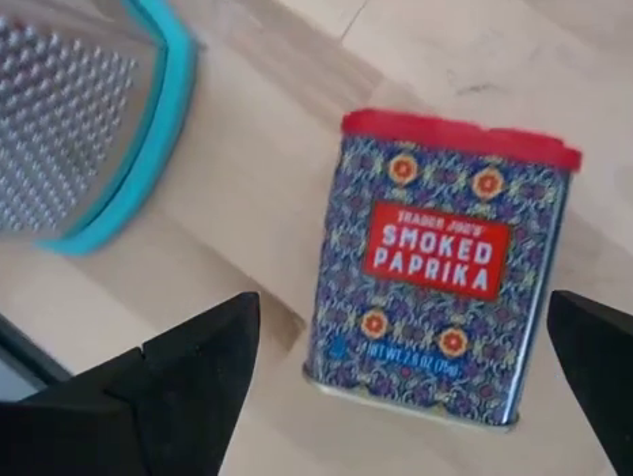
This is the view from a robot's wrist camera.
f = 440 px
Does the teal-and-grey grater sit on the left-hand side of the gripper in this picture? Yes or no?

Yes.

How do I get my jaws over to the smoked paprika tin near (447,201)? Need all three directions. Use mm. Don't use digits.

Right: twelve millimetres, up: twenty-three millimetres, forward: fourteen millimetres.

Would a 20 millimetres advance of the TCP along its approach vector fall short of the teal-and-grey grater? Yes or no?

Yes.

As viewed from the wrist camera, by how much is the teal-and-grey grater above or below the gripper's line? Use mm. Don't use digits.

Up: fifty-two millimetres.

